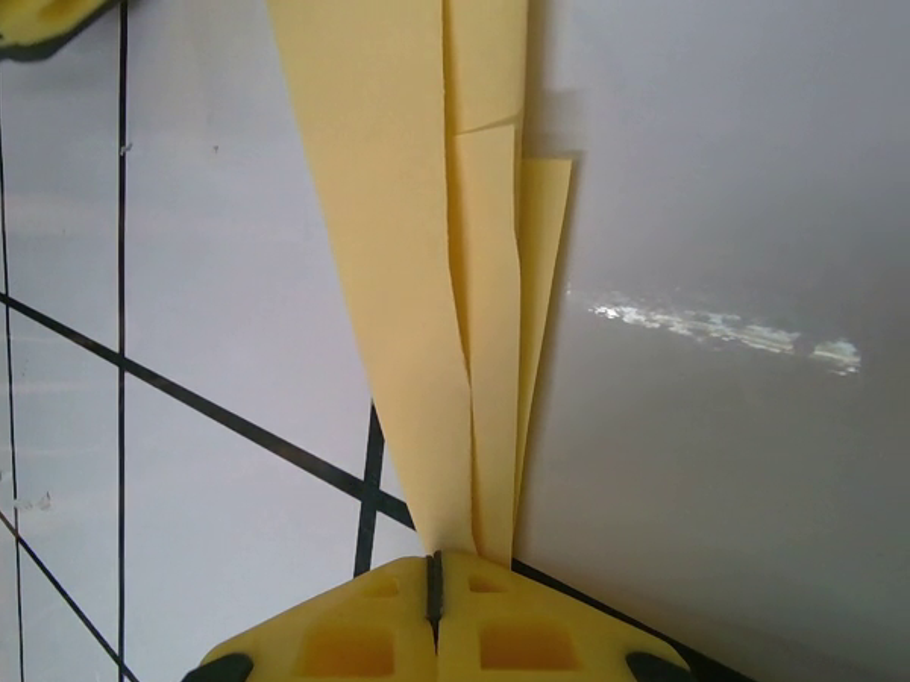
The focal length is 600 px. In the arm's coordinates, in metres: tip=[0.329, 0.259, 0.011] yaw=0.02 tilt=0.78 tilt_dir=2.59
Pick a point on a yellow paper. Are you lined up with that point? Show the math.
Yellow paper: at (361, 59)
Where the gripper would land if lowered straight down: (453, 582)
Gap right in the image ≈ -0.003 m
Gap up in the image ≈ 0.077 m
Image right, in the arm's axes = (cos(yaw), sin(yaw)) = (cos(0.02), sin(0.02)) = (1.000, 0.020)
Image up, in the arm's axes = (-sin(yaw), cos(yaw)) = (-0.020, 1.000)
Move = gap right × image right + gap up × image up = -0.003 × (1.000, 0.020) + 0.077 × (-0.020, 1.000) = (-0.005, 0.077) m
Goal = tip + move = (0.329, 0.259) + (-0.005, 0.077) = (0.324, 0.336) m
Length of the move = √((-0.005)² + 0.077²) = 0.077 m
Lined up (within 0.02 m)? 0.077 ≥ 0.02, so no
